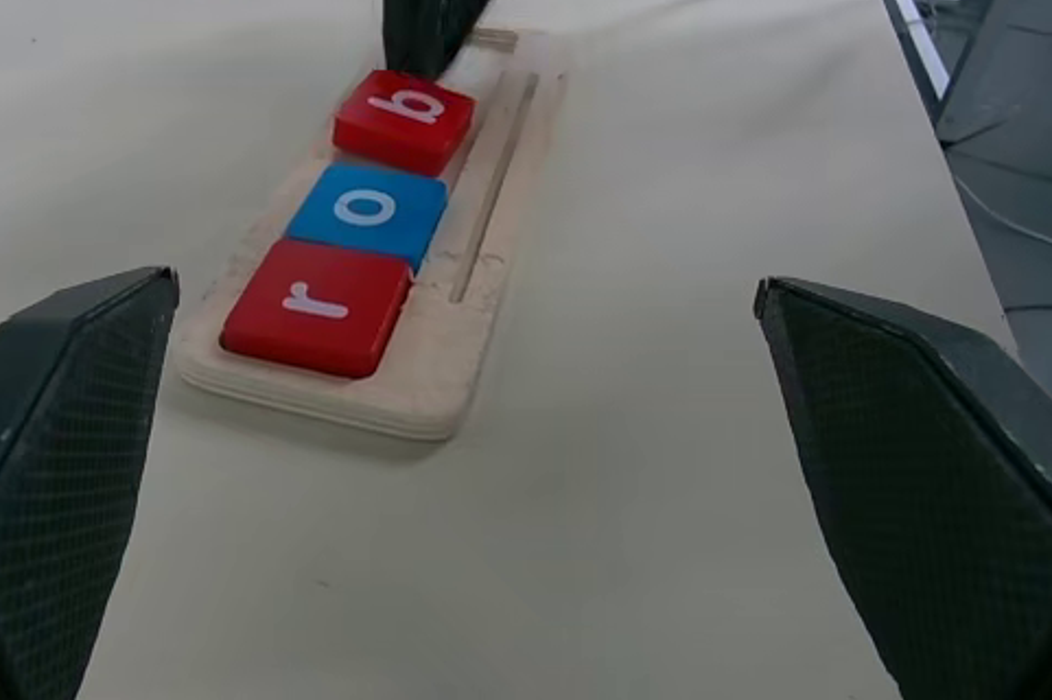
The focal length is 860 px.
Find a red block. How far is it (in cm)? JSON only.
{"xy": [318, 305], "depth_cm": 18.7}
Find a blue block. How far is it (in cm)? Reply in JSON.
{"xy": [372, 211], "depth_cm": 21.6}
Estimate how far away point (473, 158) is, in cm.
24.4
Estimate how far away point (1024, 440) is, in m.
0.064
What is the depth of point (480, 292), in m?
0.200
